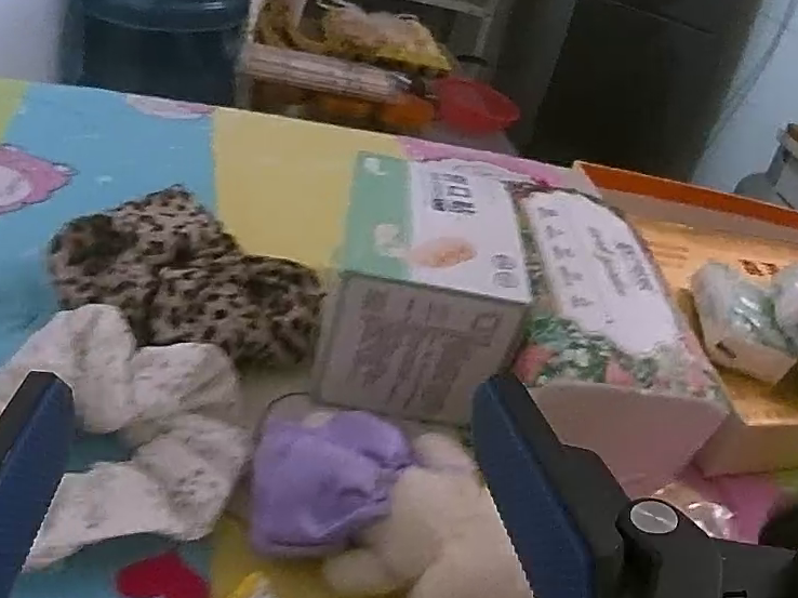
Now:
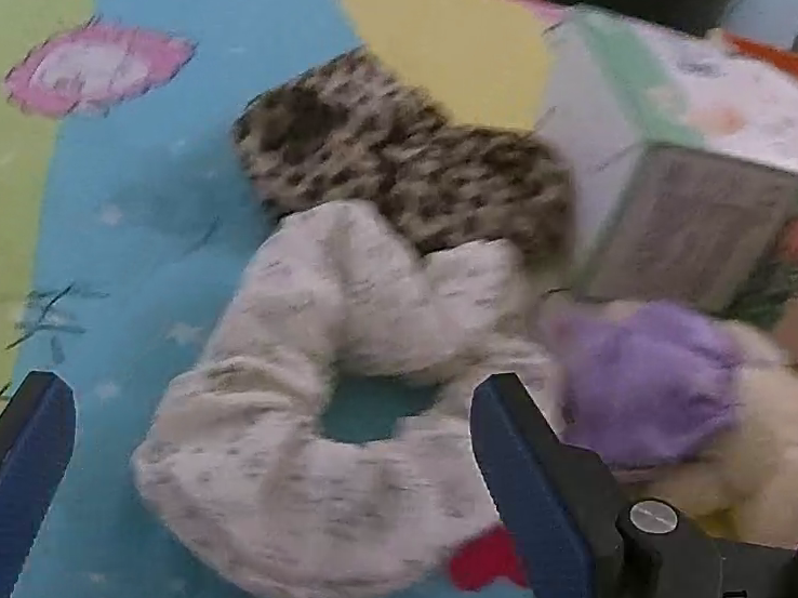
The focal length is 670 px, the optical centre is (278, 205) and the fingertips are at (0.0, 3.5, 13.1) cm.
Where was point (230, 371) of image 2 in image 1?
out of view
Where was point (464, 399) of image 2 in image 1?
[146, 457]
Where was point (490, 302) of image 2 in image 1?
[168, 387]
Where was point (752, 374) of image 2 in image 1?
[418, 476]
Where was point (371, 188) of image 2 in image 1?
[139, 298]
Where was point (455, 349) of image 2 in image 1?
[131, 418]
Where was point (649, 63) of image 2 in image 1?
[400, 201]
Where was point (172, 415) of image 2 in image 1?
out of view
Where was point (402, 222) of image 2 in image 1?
[156, 325]
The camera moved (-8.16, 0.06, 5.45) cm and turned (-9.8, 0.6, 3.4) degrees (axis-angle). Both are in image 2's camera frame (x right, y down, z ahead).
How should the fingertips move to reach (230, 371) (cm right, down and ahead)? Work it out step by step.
Match in image 1: out of view, so can't triangulate
Depth by eye ≈ 14.1 cm
Right of the camera = (x − centre x) × depth ÷ focal length = (230 − 278) × 14.1 ÷ 670 = -1.0 cm
Down from the camera = (y − centre y) × depth ÷ focal length = (371 − 205) × 14.1 ÷ 670 = 3.5 cm
Offset = (right, down, depth) − fingertips = (-1.0, 3.5, 14.1) − (0.0, 3.5, 13.1) = (-1.0, 0.0, 1.0) cm
If I closed now, would that point be between the fingertips? maybe
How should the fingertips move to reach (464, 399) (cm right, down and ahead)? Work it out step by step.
Match in image 1: (146, 457)
Lens distortion: noticeable, but triangulation still works here
Without the rotation = (146, 457) rotated by (9.8, -0.6, -3.4) degrees = (156, 340)
Shift in x = 156 − 464 = -308 px
Pixels from centre = 156 − 278 = -122 px
Depth = (focal length × move right − pixels from centre × move ahead) ÷ shift = (670 × (-8.16) − (-122) × 5.45) ÷ (-308) = (-5467.2 − (-664.9)) ÷ (-308) = -4802.3 ÷ (-308) = 15.6 cm
Right of the camera ≈ 4.6 cm
Down from the camera ≈ 4.8 cm
Offset = (right, down, depth) − fingertips = (4.6, 4.8, 15.6) − (0.0, 3.5, 13.1) = (4.6, 1.3, 2.5) cm
If I closed now, would that point be between the fingertips? no
